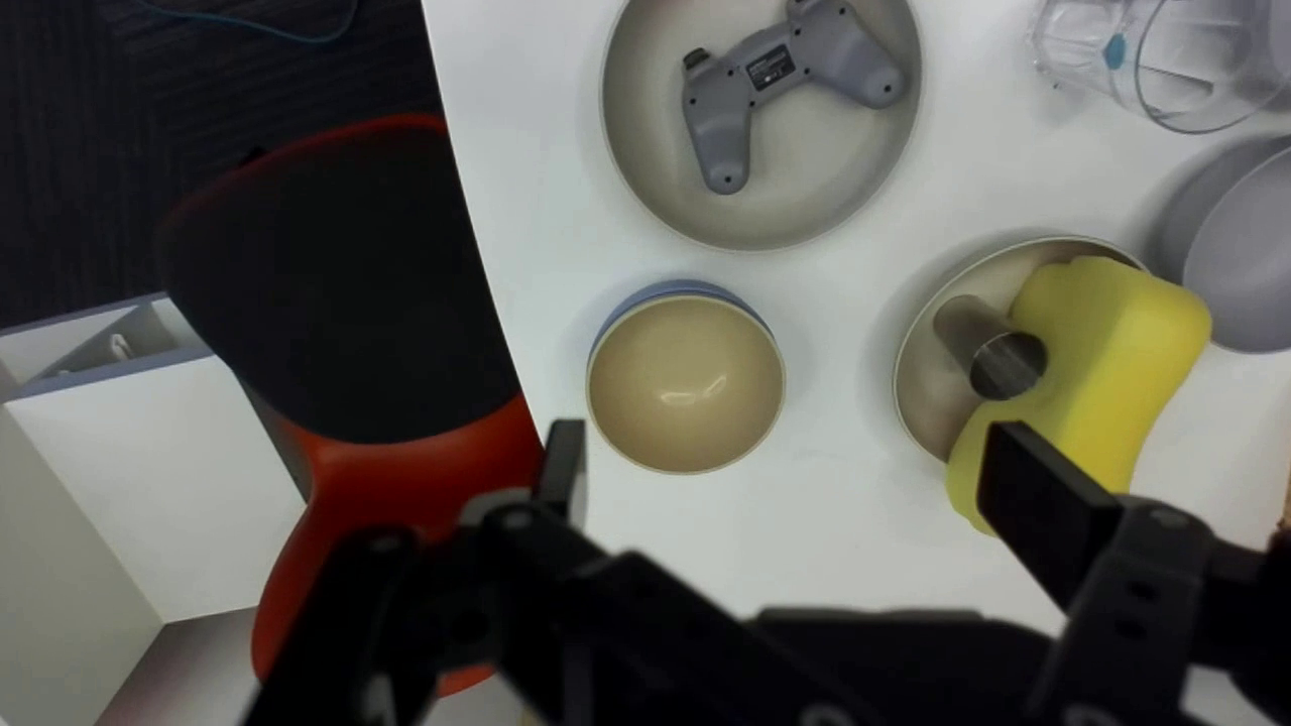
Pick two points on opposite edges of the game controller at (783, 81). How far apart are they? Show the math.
Real span: about 13.3 cm
Edge pixels: (690, 135), (868, 34)
Span in the image = sqrt((868 - 690)^2 + (135 - 34)^2) = 205 px
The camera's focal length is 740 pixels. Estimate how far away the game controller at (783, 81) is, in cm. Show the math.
Depth = focal length * real span / span in the image = 740 * 13.3 / 205 = 48.0 cm
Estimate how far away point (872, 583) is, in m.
0.78
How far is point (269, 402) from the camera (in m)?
1.04
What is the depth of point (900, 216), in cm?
59.4
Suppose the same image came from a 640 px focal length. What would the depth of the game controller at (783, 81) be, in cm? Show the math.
Depth = focal length * real span / span in the image = 640 * 13.3 / 205 = 41.5 cm
